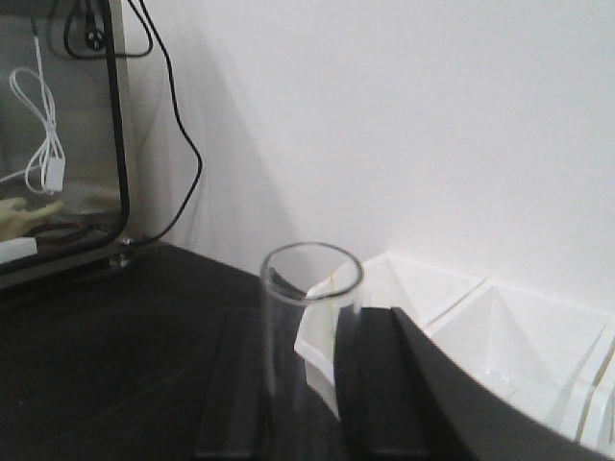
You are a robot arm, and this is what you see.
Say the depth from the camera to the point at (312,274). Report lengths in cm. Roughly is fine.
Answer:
Around 13cm.
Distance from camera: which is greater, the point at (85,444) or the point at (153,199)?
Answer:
My answer is the point at (153,199).
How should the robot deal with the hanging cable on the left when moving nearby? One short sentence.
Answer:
Keep the arm clear of the cable so it doesn't snag or get pulled.
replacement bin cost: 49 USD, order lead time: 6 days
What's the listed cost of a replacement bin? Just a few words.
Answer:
49 USD
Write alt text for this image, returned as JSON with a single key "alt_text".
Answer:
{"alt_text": "Black-and-white view of a blurry, round-topped upright object in front of a dark surface, with white open containers to the right and a shelf with cables to the left."}
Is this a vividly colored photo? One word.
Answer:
No
